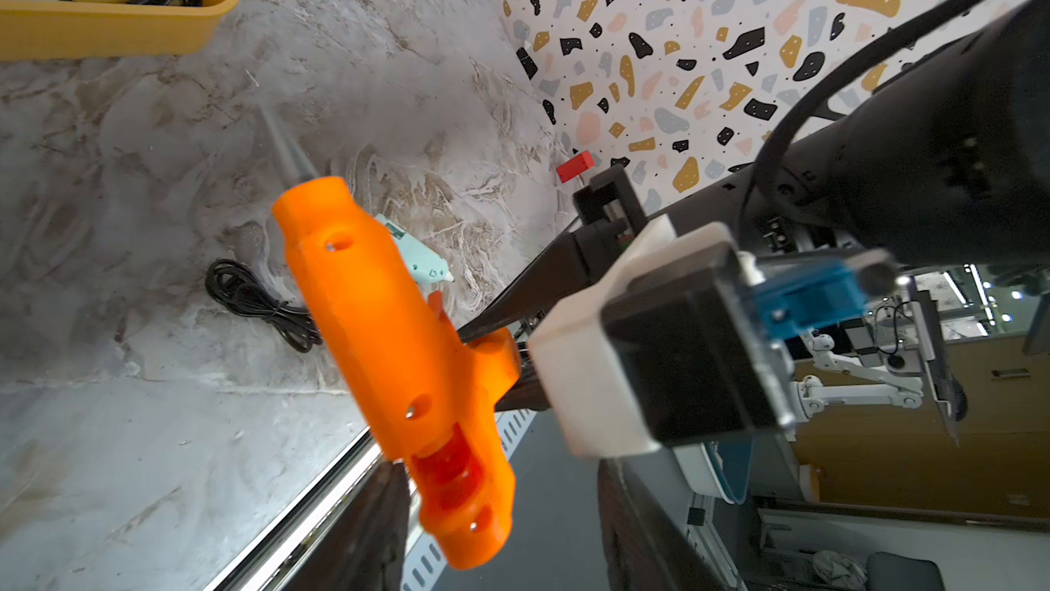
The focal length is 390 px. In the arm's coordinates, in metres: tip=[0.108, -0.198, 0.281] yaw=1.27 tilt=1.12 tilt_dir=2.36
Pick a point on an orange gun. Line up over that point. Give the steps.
Orange gun: pixel (428, 385)
Spot straight below the gripper: (476, 477)
Offset right in the picture ≈ -0.018 m
Offset up in the picture ≈ 0.021 m
Picture right, in the arm's axes = (cos(yaw), sin(yaw)) = (cos(1.27), sin(1.27)) = (0.296, 0.955)
Picture up, in the arm's axes = (-sin(yaw), cos(yaw)) = (-0.955, 0.296)
Move = offset right × picture right + offset up × picture up = -0.018 × (0.296, 0.955) + 0.021 × (-0.955, 0.296) = (-0.025, -0.011) m
Goal = tip + move = (0.108, -0.198) + (-0.025, -0.011) = (0.083, -0.209) m
Length of the move = √((-0.025)² + (-0.011)²) = 0.027 m
Lined up before the move (within 0.02 m)? 0.027 ≥ 0.02, so no
